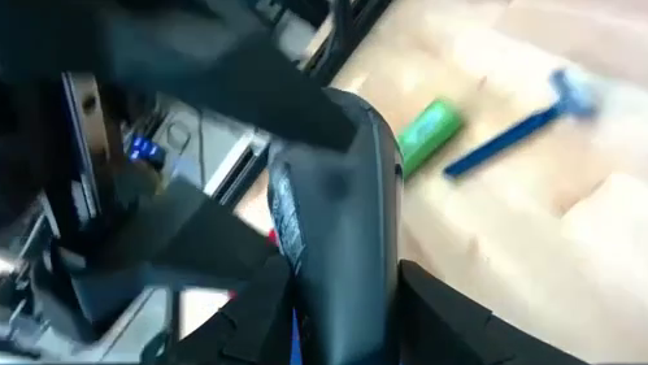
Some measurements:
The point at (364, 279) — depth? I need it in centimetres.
Around 8.7 centimetres.
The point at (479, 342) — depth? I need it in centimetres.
Roughly 6.5 centimetres.
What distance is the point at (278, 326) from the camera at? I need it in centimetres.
Depth: 7.4 centimetres.
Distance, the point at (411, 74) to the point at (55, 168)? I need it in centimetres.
It comes to 41.8 centimetres.
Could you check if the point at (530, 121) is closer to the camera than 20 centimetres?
no
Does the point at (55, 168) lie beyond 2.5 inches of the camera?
yes
